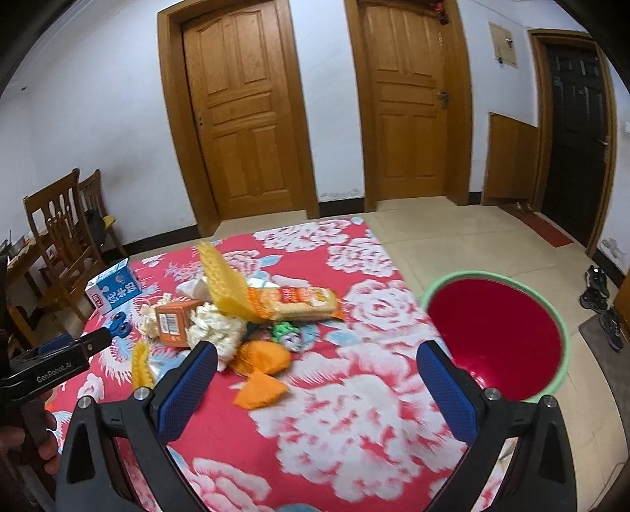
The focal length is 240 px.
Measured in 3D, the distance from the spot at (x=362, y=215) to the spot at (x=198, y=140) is 149 cm.
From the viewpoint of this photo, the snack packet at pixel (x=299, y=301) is 26 cm away.
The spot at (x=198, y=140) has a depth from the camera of 161 cm.
